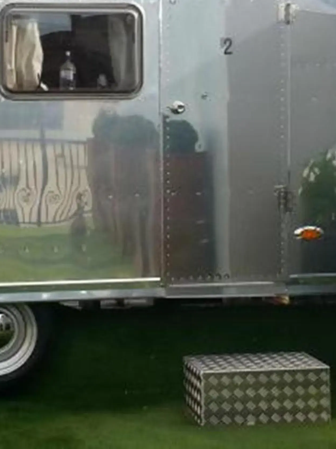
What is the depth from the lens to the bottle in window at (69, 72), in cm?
561.7
